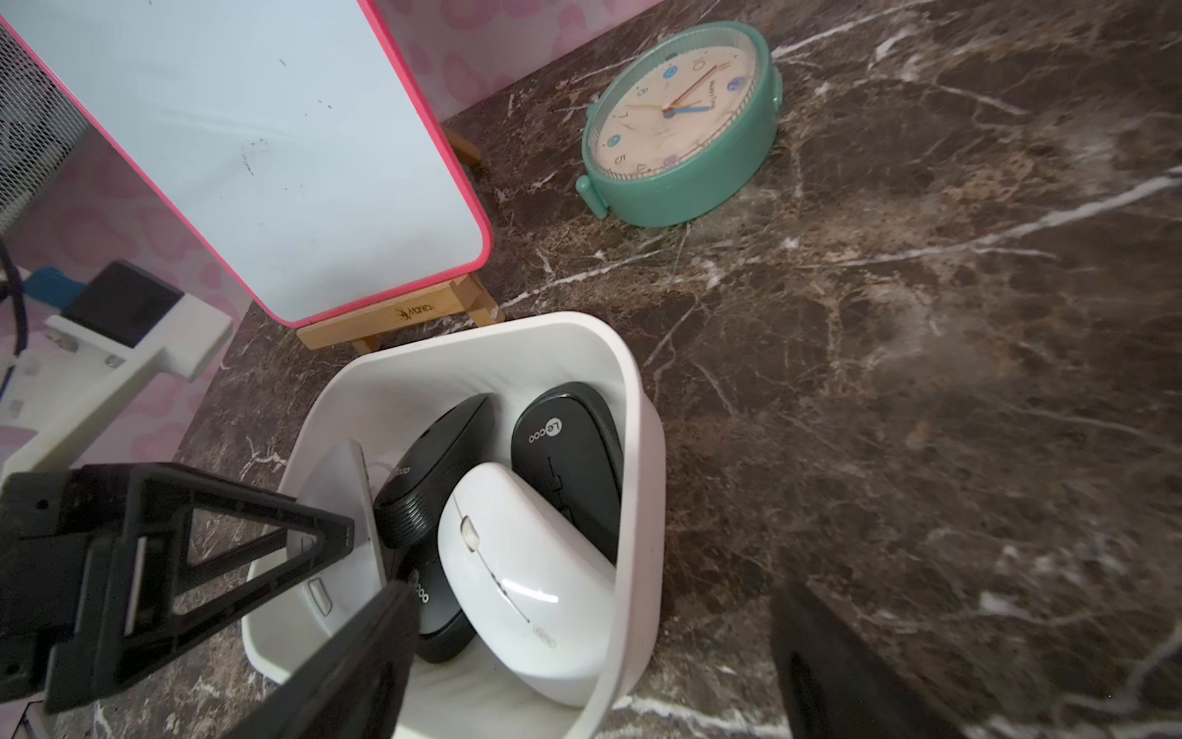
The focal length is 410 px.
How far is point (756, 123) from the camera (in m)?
0.236
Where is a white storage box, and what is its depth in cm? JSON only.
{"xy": [400, 386], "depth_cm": 28.5}
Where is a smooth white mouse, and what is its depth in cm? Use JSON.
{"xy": [531, 578], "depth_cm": 16.8}
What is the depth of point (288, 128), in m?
0.256
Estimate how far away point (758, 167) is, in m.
0.253
